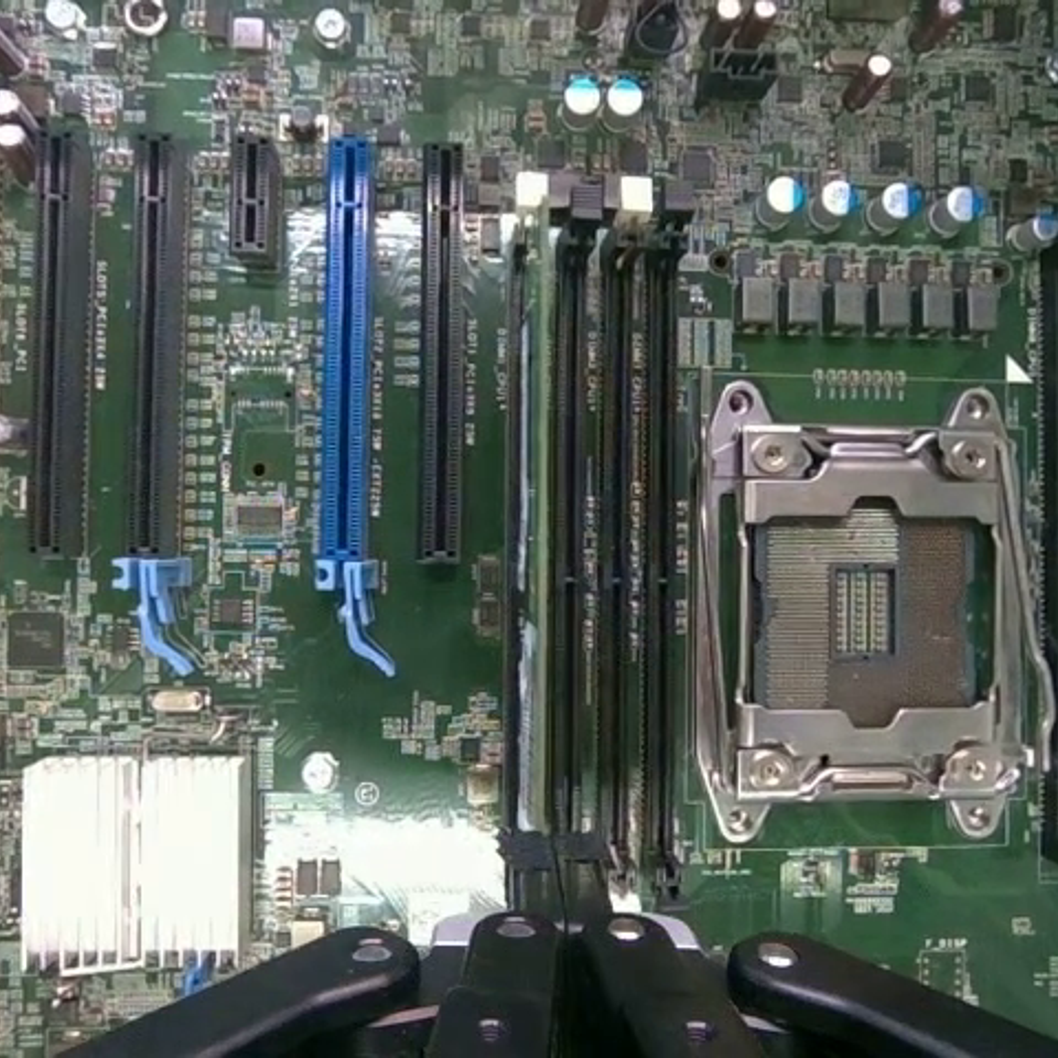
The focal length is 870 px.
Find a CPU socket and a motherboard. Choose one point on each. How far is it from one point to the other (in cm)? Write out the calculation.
CPU socket: at (867, 640), depth ≈ 19.5 cm
Motherboard: at (395, 439), depth ≈ 19.3 cm
Difference across the image ≈ 11.5 cm
Depth difference = 19.5 - 19.3 = 0.2 cm
Distance = √(difference across the image² + depth difference²) = √(11.5² + 0.2²) = 11.5 cm
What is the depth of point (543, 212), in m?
0.174
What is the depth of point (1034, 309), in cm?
20.3
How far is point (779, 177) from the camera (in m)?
0.200
